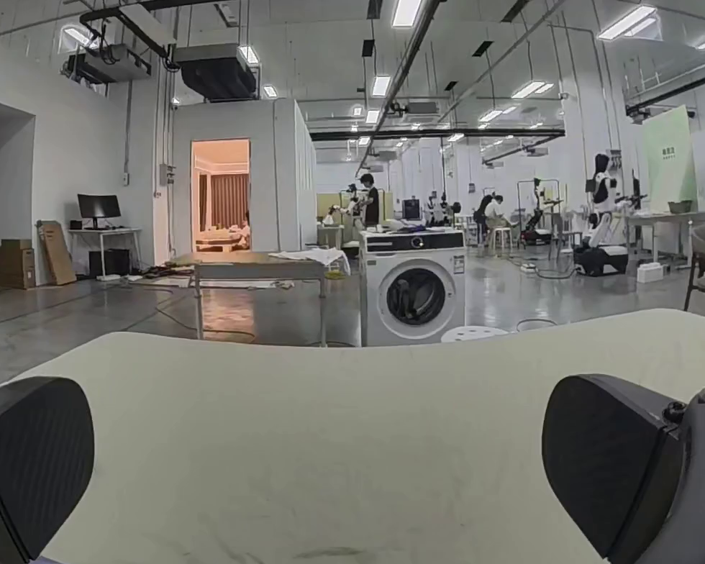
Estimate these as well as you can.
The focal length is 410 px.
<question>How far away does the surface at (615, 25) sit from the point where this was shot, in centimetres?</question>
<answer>~425.6 cm</answer>
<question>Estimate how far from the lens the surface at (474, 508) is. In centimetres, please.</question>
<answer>~51.4 cm</answer>
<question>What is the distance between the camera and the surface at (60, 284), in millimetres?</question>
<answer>~4601 mm</answer>
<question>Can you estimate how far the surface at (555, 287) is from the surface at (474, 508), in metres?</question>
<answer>~4.534 m</answer>
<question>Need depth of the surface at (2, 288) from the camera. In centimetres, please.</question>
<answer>~399.3 cm</answer>
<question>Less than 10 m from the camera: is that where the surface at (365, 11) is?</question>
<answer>yes</answer>
